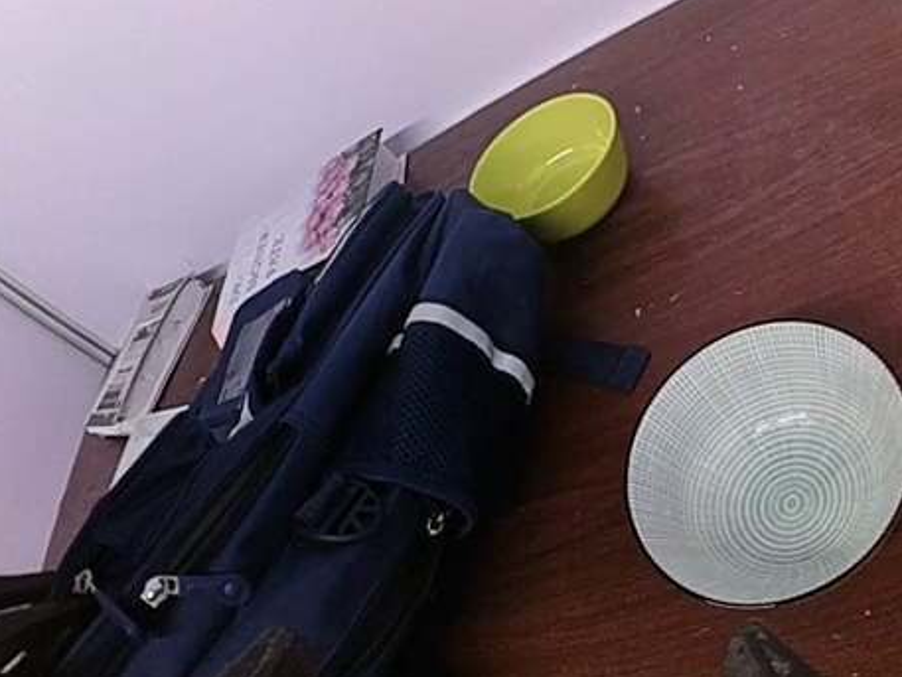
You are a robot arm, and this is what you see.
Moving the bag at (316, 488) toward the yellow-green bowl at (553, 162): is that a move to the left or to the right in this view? Right.
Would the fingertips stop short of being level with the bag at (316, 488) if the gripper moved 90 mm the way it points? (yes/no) Yes.
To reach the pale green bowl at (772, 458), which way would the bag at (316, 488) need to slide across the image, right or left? Right.
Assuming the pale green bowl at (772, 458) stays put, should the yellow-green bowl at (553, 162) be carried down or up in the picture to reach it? Down.
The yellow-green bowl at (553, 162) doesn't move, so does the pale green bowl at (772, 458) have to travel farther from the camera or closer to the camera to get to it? Farther.
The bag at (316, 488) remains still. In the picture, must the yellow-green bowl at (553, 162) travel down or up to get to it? Down.
